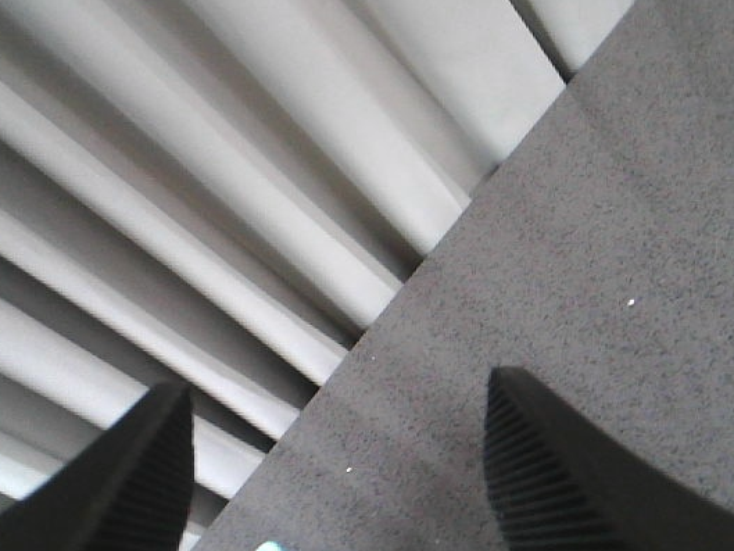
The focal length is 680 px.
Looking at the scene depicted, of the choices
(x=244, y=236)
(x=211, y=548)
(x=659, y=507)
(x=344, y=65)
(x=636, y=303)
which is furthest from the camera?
(x=211, y=548)

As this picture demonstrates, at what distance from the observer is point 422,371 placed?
645 millimetres

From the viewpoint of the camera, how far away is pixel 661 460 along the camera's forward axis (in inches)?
18.08

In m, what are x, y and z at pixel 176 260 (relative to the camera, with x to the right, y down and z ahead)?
(-0.168, -0.014, 0.603)

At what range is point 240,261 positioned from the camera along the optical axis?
644 mm

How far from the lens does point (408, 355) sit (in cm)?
66.9

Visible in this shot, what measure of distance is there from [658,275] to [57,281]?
47.5cm

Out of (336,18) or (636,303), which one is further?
(336,18)

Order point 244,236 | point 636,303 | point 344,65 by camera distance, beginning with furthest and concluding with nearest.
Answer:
point 244,236, point 344,65, point 636,303

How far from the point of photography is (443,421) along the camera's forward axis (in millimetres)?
596

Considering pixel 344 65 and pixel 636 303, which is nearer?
pixel 636 303

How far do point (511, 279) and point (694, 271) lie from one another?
16.2 cm

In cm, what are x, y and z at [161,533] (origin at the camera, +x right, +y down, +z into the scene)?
(-2.9, 3.6, 9.7)

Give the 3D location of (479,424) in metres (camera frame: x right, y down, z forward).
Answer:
(0.092, 0.122, 0.570)

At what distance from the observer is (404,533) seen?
0.556 meters

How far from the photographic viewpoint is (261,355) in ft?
2.303

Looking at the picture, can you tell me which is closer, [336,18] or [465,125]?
[336,18]

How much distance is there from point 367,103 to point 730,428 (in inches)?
15.07

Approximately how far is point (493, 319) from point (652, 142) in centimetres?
21.6

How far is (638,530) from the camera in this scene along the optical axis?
7.0 centimetres

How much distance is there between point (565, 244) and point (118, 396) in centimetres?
42.1

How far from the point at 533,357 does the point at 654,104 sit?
0.277 metres

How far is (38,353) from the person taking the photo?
1.850ft
